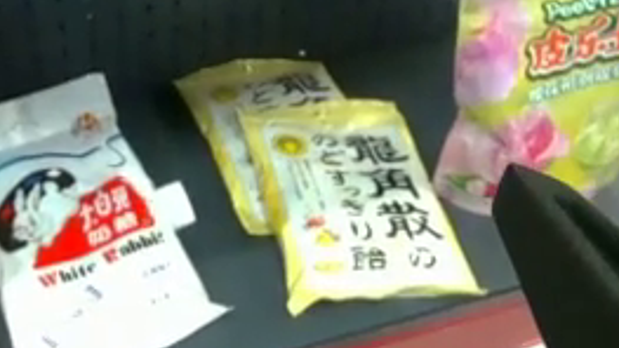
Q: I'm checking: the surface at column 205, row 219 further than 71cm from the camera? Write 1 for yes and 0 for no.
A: 0
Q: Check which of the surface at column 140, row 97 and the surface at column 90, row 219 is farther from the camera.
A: The surface at column 140, row 97
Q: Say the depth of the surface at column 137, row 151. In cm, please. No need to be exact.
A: Approx. 60cm
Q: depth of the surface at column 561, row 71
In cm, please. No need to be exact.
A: Approx. 56cm
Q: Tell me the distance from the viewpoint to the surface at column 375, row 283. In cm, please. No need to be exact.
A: Approx. 53cm
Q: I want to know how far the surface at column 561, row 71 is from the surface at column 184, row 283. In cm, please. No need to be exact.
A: Approx. 29cm
